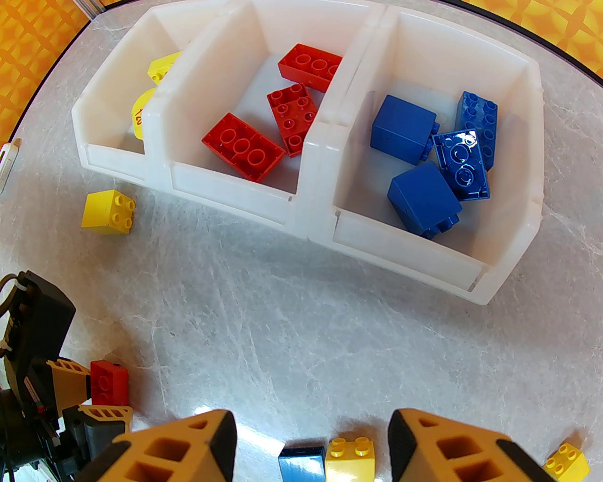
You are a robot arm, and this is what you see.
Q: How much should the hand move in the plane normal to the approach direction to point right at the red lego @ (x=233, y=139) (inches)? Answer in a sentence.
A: The gripper should go 2.1 in to the left and 2.5 in up.
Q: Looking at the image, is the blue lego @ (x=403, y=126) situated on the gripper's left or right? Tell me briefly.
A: The blue lego @ (x=403, y=126) is positioned to the gripper's right.
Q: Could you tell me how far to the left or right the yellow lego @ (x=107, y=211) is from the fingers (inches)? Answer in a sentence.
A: Taken left-right from the claw, the yellow lego @ (x=107, y=211) is located 6.5 in to the left.
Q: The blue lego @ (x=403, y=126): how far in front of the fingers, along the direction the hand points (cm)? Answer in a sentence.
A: Along the gripper's pointing direction, the blue lego @ (x=403, y=126) lies ahead of the fingertips by 15.3 cm.
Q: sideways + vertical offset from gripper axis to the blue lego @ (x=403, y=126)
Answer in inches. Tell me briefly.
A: You'd move 2.5 in to the right and 3.0 in up.
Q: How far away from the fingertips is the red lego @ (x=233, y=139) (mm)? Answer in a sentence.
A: The red lego @ (x=233, y=139) is located 195 mm from the end effector's fingertips.
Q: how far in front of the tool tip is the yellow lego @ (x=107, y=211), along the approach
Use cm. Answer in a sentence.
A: Only counting the approach direction, the yellow lego @ (x=107, y=211) is forward of the fingertip plane by 15.9 cm.
